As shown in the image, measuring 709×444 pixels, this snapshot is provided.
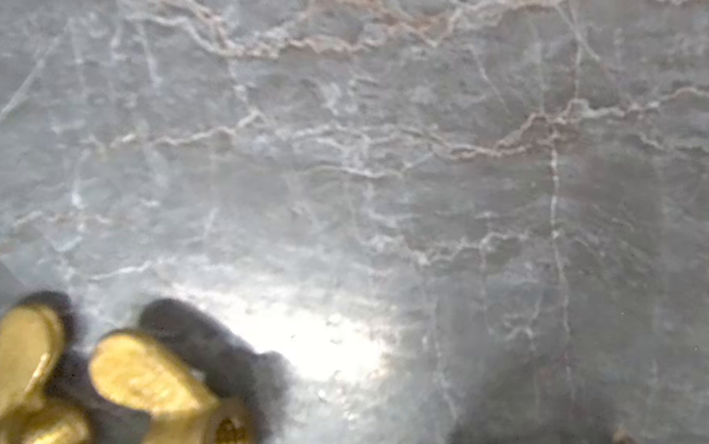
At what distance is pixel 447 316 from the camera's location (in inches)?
3.62

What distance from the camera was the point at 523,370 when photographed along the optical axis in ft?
0.296

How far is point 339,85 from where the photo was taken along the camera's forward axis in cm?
8.8

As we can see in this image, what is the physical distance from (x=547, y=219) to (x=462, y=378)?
30mm

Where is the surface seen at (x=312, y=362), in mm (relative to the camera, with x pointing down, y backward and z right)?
(22, -101, -6)

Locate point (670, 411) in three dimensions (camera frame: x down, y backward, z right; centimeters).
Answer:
(3.1, -8.4, 5.4)

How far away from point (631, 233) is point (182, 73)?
75 millimetres

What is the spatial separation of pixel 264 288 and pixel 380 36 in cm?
4.4

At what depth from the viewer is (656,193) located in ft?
0.250

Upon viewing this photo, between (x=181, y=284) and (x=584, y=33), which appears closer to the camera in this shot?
(x=584, y=33)

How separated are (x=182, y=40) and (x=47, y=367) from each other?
0.183ft

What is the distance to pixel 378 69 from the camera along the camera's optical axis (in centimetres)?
8.5

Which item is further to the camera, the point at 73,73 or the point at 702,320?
the point at 73,73

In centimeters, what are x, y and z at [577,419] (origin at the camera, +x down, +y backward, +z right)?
(3.3, -9.0, 3.9)

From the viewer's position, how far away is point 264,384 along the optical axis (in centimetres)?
10.5

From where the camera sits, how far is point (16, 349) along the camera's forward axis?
0.365 ft

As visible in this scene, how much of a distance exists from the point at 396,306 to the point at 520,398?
0.086 ft

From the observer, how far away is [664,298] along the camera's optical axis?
80mm

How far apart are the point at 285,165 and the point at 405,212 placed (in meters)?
0.020

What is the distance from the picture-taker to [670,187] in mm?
75

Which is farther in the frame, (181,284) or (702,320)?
(181,284)
